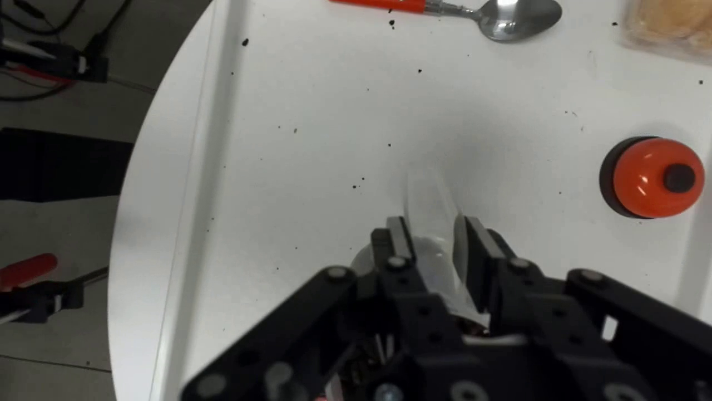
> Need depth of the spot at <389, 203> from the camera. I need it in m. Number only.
0.362
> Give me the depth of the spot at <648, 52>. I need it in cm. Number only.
35.0
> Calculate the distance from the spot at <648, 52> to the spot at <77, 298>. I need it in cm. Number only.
54.9
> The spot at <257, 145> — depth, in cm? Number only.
36.1
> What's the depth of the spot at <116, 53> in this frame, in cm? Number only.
133.2
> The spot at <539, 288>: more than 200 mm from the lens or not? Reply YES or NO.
NO
